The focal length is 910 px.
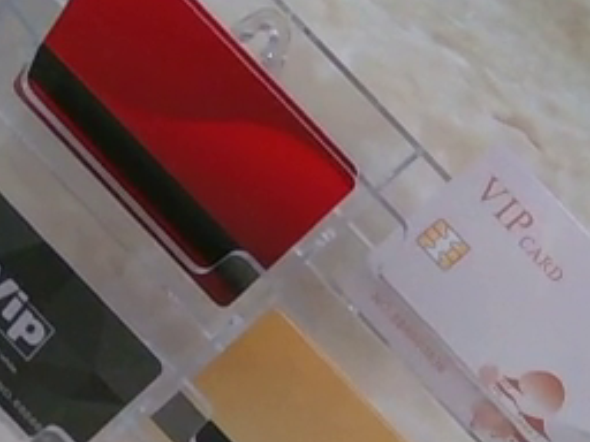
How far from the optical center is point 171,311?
0.789 feet

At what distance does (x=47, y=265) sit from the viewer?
8.90 inches

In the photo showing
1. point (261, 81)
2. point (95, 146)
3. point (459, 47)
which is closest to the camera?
point (261, 81)

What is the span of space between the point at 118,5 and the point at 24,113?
4.6 centimetres

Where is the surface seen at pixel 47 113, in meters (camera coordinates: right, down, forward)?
(-0.068, -0.029, 0.247)

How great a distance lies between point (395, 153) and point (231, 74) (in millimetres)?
170

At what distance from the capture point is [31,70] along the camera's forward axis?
0.244m

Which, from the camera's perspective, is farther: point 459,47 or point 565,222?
point 459,47

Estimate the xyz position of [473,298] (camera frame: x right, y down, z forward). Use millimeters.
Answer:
(45, 20, 240)

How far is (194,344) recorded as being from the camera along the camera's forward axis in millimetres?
237

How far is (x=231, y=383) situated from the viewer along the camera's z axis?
0.764 feet

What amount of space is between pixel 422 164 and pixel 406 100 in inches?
1.32

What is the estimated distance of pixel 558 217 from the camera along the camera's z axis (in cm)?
23.5

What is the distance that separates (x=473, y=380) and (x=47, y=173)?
0.128 meters

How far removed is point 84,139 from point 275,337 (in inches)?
2.95

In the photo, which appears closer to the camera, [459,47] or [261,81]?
[261,81]

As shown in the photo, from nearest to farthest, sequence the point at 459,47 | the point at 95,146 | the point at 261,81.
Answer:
the point at 261,81, the point at 95,146, the point at 459,47

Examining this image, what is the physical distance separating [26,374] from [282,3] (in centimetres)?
21.2

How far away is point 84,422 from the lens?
238mm

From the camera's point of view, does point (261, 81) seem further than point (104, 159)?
No

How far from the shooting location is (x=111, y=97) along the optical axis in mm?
238

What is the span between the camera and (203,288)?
0.801ft

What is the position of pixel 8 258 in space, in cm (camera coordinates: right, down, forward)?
(-7.4, 1.0, 22.9)
